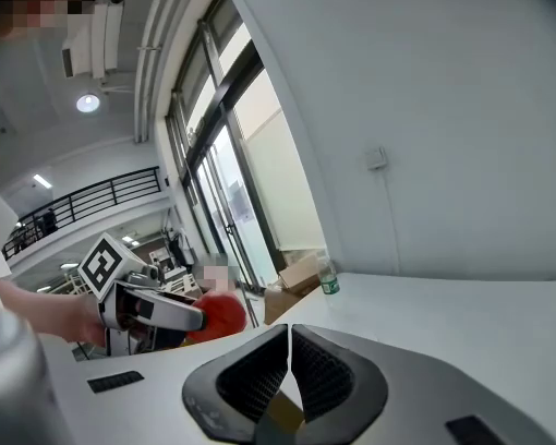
Of the two, the apple at 221,315 and the point at 385,276, the one nearest the camera is the apple at 221,315.
Measured point to point, the point at 203,212 and the apple at 221,315 are 3.13 meters apart.
The picture puts the point at 379,327 at a depth of 0.35 meters.
Comparing the point at 243,322 and the point at 391,191, the smaller distance from the camera belongs to the point at 243,322.
The distance separating the point at 379,327 and the point at 176,184 is roughly 4.23 meters.
Judging by eye, the point at 176,184 is 3.49 meters from the camera.
